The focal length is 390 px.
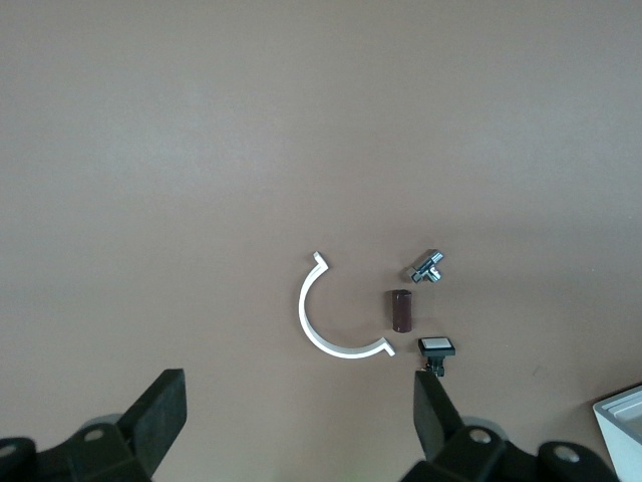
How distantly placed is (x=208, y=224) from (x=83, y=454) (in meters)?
0.512

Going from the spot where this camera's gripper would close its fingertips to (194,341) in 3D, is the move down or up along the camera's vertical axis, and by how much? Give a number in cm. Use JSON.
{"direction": "down", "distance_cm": 9.3}

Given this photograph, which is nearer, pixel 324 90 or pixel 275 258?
pixel 324 90

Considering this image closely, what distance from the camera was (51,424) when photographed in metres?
0.643

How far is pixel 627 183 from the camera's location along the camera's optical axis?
1.929 ft

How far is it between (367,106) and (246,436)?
563 mm

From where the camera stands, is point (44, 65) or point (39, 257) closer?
point (44, 65)

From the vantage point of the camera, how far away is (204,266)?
1.977 ft

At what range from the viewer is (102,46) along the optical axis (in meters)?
0.550

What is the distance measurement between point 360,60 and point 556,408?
2.101 feet

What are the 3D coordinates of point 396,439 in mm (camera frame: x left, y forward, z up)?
(-122, 652, -327)

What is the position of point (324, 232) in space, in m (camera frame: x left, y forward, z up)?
(0.000, 0.596, 0.019)

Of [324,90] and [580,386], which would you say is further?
[580,386]

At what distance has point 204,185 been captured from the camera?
0.583 metres

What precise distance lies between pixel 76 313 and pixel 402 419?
0.556m

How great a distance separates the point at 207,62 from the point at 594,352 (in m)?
0.755

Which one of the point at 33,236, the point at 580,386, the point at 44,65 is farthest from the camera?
the point at 580,386

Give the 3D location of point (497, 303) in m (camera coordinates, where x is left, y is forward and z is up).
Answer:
(-0.275, 0.616, -0.093)

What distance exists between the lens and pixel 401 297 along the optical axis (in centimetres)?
58.7

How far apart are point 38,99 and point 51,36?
0.296 ft

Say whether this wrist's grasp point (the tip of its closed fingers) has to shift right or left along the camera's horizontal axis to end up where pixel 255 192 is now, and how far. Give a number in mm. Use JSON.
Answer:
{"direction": "left", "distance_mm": 93}

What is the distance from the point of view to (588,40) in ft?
1.823

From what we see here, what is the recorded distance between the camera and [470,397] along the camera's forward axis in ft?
2.102

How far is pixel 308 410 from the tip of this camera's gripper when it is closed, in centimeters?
52.2

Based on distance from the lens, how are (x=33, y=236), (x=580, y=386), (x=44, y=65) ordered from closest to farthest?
1. (x=44, y=65)
2. (x=33, y=236)
3. (x=580, y=386)

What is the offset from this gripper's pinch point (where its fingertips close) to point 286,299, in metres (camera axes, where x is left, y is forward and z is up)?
(0.049, 0.447, -0.023)

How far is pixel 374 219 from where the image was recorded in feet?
1.945
